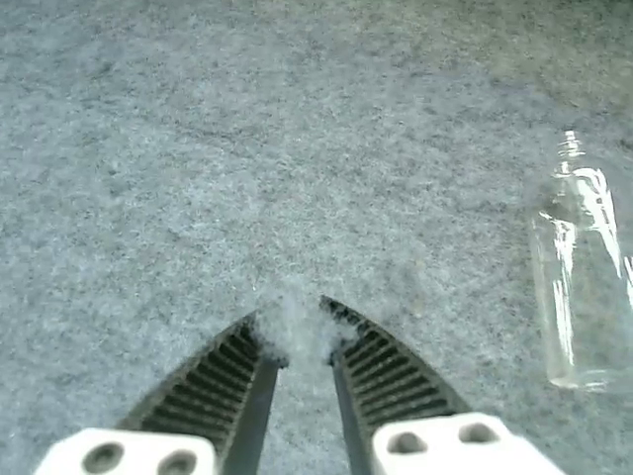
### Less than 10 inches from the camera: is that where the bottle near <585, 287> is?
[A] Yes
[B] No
A

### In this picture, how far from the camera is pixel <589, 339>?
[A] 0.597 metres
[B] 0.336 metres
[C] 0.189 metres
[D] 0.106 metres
C

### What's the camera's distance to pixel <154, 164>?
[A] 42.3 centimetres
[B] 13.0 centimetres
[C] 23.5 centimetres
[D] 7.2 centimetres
C

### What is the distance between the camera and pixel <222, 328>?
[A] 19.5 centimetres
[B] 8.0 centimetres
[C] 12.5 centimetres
A

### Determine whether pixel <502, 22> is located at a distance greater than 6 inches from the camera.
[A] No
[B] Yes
B

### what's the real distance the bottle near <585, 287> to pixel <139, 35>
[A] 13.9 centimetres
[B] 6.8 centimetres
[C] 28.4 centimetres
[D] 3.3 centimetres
C

